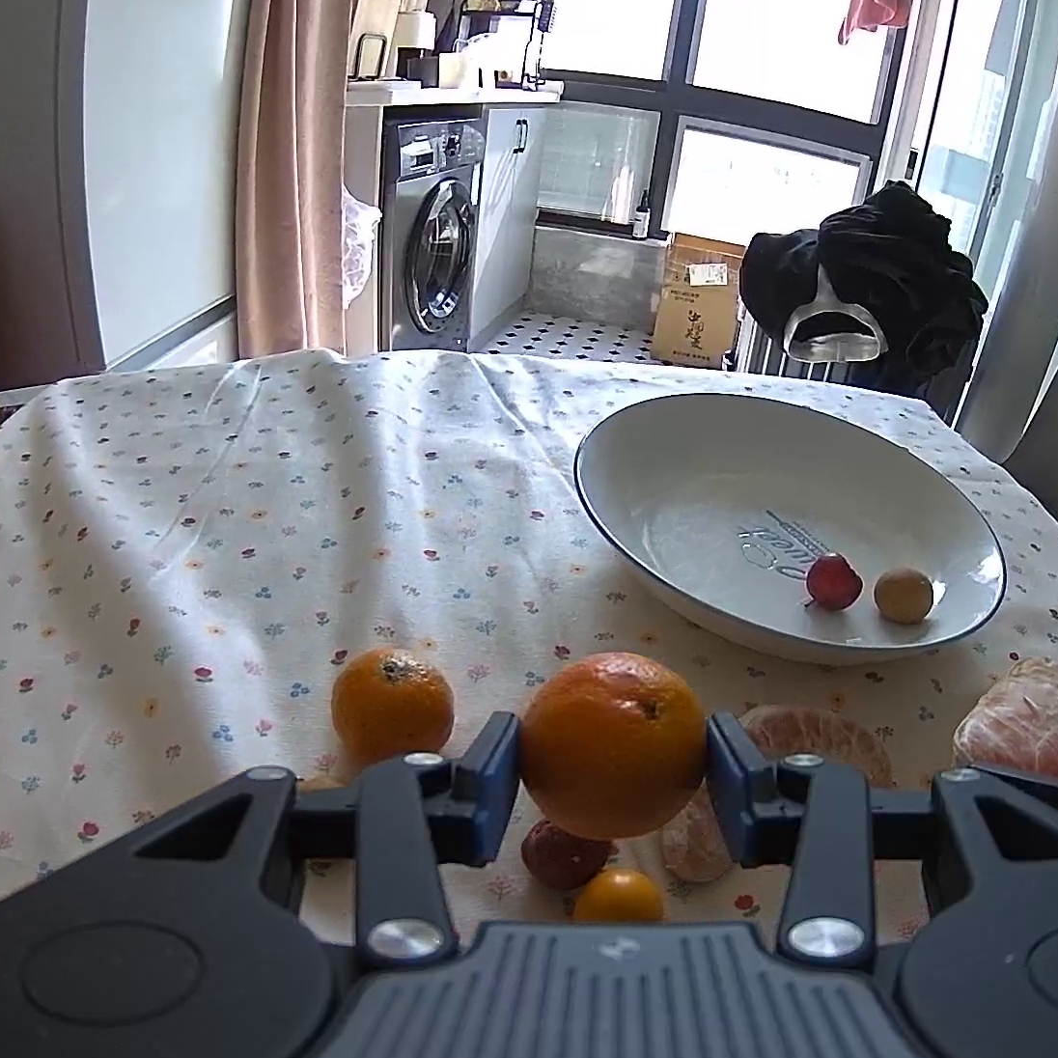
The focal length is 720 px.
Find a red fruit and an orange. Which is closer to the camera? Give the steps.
Red fruit: at (836, 582), depth ≈ 29.7 cm
Orange: at (611, 735), depth ≈ 13.1 cm
Depths: 13.1 < 29.7
Closer: orange
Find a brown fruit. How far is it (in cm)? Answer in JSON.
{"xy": [563, 861], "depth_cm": 18.4}
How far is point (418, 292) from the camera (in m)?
1.69
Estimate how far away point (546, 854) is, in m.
0.18
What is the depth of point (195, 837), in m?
0.07
